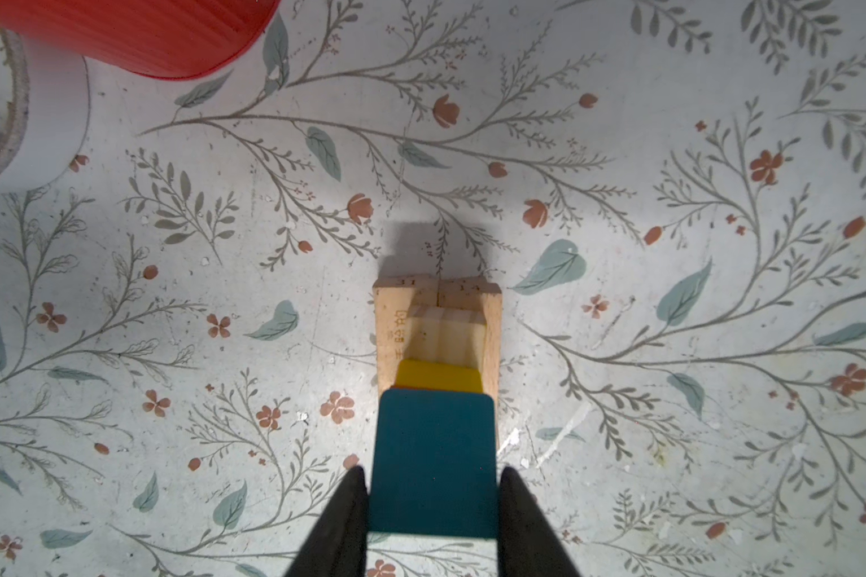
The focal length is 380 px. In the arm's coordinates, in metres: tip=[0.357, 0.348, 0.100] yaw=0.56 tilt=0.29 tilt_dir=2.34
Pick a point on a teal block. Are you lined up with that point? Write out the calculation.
Teal block: pixel (432, 478)
Where the gripper would land: (429, 487)
Error right in the image ≈ 0.001 m
Error up in the image ≈ 0.007 m
Image right, in the arm's axes = (cos(yaw), sin(yaw)) = (cos(0.56), sin(0.56)) = (0.847, 0.531)
Image up, in the arm's axes = (-sin(yaw), cos(yaw)) = (-0.531, 0.847)
Move = error right × image right + error up × image up = 0.001 × (0.847, 0.531) + 0.007 × (-0.531, 0.847) = (-0.003, 0.006) m
Goal = tip + move = (0.357, 0.348) + (-0.003, 0.006) = (0.354, 0.354) m
Length of the move = √((-0.003)² + 0.006²) = 0.007 m
Lined up (within 0.02 m)? 0.007 < 0.02, so yes
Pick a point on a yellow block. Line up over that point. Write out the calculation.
Yellow block: pixel (417, 374)
Where the gripper would land: (429, 487)
Error right in the image ≈ -0.006 m
Error up in the image ≈ 0.012 m
Image right, in the arm's axes = (cos(yaw), sin(yaw)) = (cos(0.56), sin(0.56)) = (0.847, 0.531)
Image up, in the arm's axes = (-sin(yaw), cos(yaw)) = (-0.531, 0.847)
Move = error right × image right + error up × image up = -0.006 × (0.847, 0.531) + 0.012 × (-0.531, 0.847) = (-0.011, 0.007) m
Goal = tip + move = (0.357, 0.348) + (-0.011, 0.007) = (0.346, 0.355) m
Length of the move = √((-0.011)² + 0.007²) = 0.013 m
Already lined up (within 0.02 m)? 0.013 < 0.02, so yes
